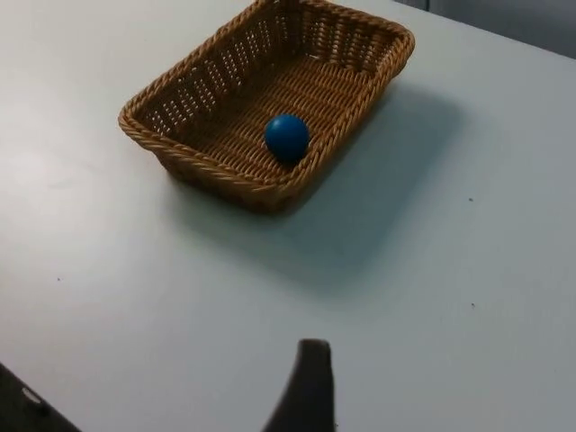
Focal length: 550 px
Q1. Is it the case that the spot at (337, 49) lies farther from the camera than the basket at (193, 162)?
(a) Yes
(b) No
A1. (a) Yes

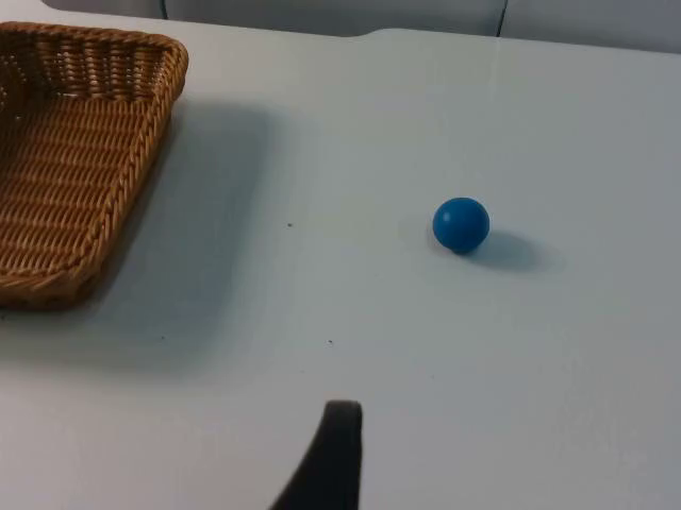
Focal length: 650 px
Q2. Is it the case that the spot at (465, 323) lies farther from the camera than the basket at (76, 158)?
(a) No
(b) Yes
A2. (a) No

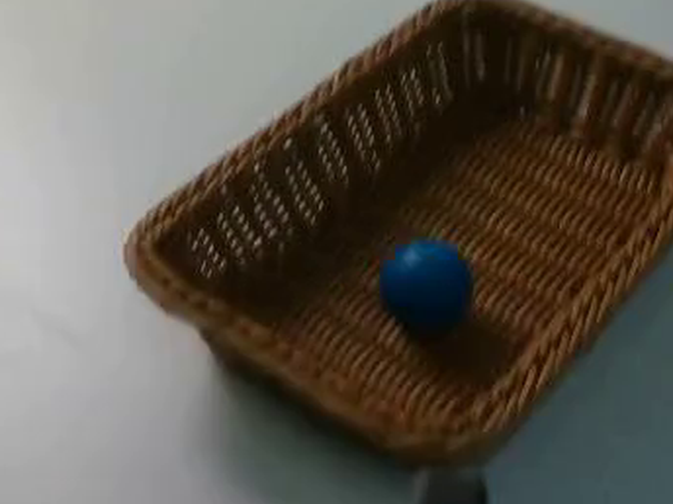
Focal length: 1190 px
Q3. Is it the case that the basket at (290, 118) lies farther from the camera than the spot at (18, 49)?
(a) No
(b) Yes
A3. (a) No

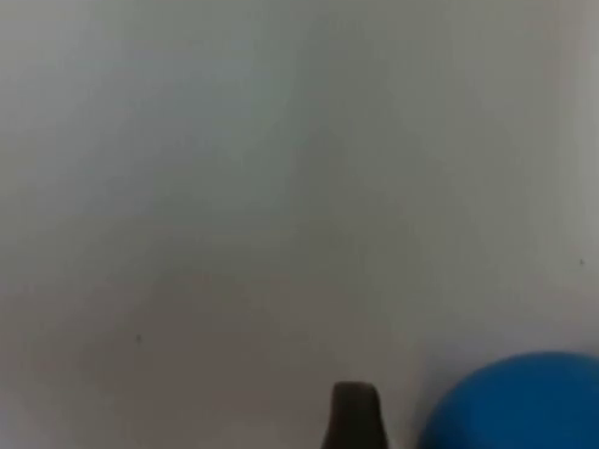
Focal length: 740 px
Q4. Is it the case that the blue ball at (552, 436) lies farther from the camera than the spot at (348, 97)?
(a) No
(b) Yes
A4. (a) No

